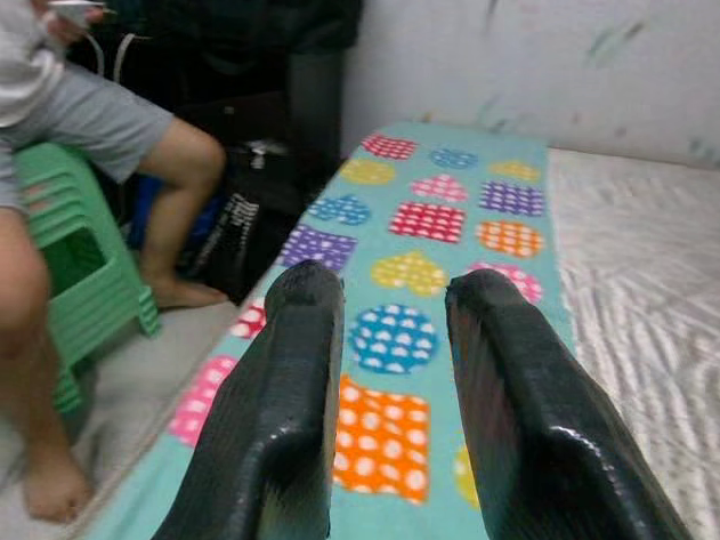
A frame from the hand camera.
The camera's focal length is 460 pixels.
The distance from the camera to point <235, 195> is 46.6 in.
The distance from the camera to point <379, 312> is 26.5 in.
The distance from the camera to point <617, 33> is 44.4 in.
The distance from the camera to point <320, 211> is 35.4 in.
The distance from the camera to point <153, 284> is 44.7 in.
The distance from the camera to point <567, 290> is 29.0 in.
